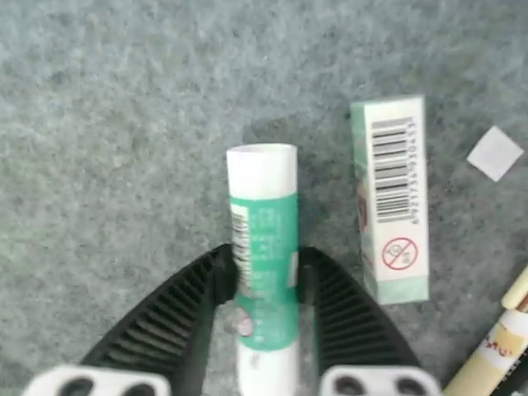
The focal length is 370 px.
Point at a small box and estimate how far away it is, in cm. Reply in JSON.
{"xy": [392, 198], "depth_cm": 10.2}
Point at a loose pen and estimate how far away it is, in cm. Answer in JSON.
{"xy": [495, 346], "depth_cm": 12.4}
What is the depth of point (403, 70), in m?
0.11
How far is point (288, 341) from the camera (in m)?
0.12
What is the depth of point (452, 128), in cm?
11.1
